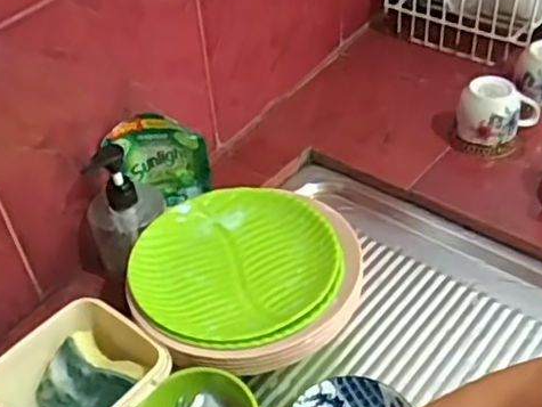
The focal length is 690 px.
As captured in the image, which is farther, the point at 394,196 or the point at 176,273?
the point at 394,196

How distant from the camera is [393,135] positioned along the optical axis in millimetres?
873

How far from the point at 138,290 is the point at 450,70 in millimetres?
577

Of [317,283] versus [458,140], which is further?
[458,140]

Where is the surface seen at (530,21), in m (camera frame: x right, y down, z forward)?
(0.339, -0.239, 0.910)

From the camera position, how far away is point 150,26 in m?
0.709

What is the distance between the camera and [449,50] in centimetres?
100.9

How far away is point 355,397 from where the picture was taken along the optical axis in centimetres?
59.8

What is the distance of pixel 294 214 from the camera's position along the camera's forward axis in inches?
27.43

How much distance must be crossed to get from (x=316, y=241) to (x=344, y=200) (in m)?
0.186

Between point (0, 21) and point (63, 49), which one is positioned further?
point (63, 49)

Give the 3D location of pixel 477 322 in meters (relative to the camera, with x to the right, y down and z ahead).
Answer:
(0.208, 0.120, 0.697)

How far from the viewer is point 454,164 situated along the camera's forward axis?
2.780ft

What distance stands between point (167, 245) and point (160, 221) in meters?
0.027

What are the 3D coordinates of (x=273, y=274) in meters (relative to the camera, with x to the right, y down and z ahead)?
(0.002, 0.067, 0.653)

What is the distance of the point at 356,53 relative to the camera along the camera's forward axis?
101.3cm

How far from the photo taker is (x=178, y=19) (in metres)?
0.737

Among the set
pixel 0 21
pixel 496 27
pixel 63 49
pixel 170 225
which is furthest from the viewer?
pixel 496 27

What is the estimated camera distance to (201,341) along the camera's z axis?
58.3cm

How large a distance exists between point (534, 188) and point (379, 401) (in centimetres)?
37.3

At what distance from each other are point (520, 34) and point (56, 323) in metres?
0.703

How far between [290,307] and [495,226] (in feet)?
0.933

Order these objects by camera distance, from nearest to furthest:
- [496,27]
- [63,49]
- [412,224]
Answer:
[63,49]
[412,224]
[496,27]
